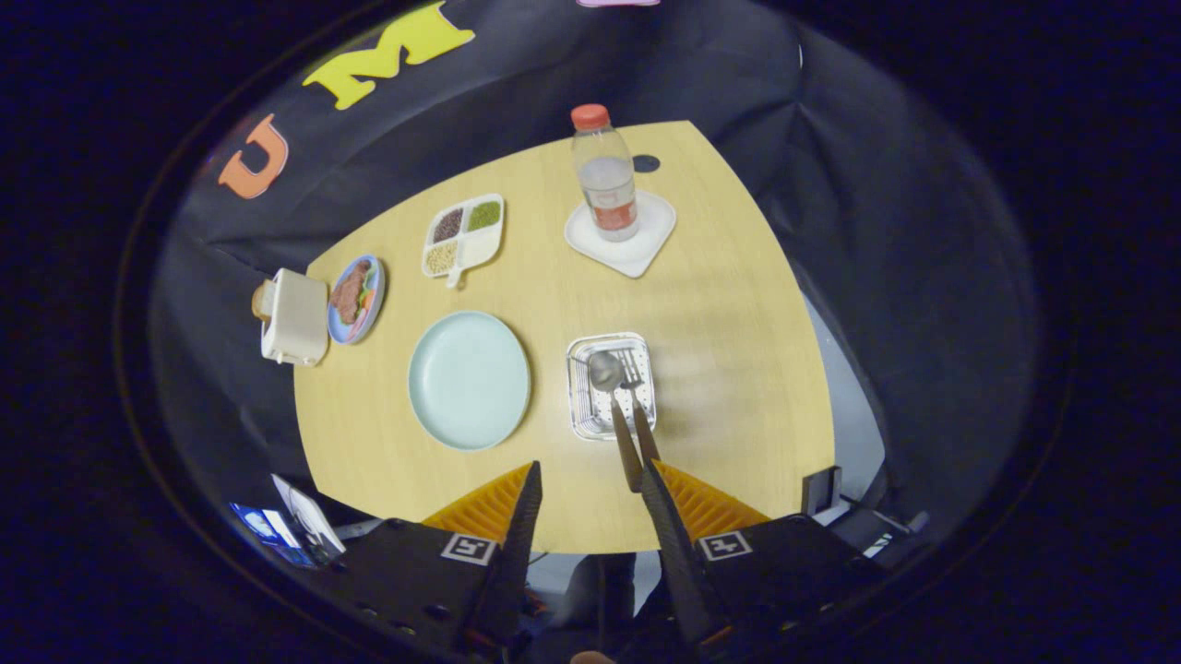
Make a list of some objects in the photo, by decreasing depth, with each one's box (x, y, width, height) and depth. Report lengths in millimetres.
- white divided dish: [422, 193, 84, 95]; 424 mm
- white divided dish: [565, 189, 111, 90]; 385 mm
- light blue plate: [409, 311, 122, 140]; 375 mm
- plastic water bottle: [571, 104, 67, 138]; 232 mm

